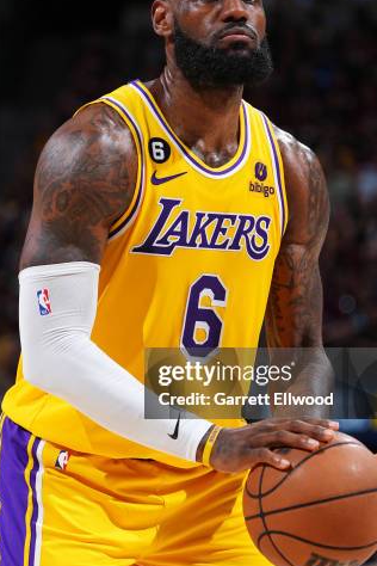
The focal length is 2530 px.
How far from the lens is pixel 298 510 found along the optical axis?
7.20m

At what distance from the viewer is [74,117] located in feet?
26.5

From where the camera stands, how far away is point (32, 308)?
769 cm

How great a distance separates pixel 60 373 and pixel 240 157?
1.36 m

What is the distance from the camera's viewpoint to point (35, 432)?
819cm

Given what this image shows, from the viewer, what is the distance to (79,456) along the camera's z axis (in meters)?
8.09

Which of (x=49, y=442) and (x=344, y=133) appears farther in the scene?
(x=344, y=133)

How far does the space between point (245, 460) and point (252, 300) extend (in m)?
1.27

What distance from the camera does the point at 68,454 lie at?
8.08m

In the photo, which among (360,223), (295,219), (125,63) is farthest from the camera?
(125,63)

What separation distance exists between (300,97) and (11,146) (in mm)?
5337

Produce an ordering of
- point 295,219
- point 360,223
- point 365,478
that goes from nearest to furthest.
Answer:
1. point 365,478
2. point 295,219
3. point 360,223

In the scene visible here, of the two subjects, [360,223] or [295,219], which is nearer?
[295,219]

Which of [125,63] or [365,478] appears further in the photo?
[125,63]

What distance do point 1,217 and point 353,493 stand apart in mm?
22379

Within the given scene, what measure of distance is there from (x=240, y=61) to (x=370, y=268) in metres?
15.3

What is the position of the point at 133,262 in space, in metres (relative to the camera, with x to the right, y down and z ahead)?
(-0.18, -0.07, 8.08)

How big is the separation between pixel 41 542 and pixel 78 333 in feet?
2.23

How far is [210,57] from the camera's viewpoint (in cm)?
825

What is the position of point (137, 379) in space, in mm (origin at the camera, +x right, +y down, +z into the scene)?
(-161, 306, 8058)

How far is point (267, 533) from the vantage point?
741 cm

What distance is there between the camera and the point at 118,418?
24.8ft

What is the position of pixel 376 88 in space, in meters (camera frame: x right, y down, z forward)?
(2.09, -2.16, 28.19)
